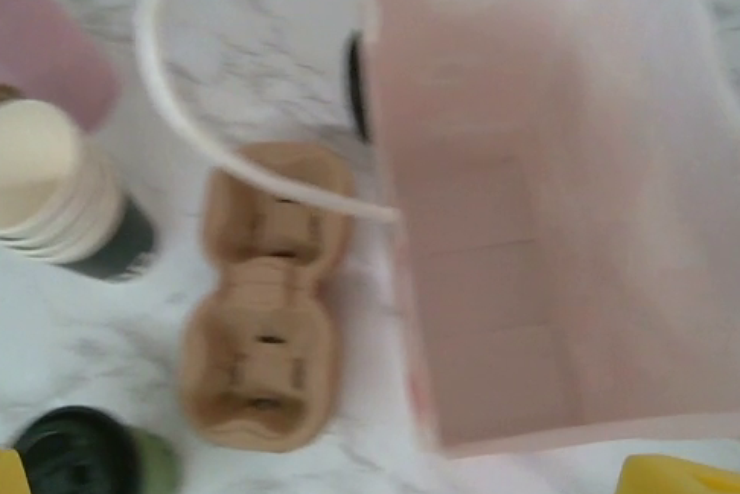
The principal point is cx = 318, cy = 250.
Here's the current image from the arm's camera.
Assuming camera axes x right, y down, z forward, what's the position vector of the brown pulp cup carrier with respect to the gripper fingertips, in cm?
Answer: (-4.1, 2.7, 34.3)
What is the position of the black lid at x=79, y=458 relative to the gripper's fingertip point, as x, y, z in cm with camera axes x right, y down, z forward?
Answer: (-13.1, 7.8, 23.3)
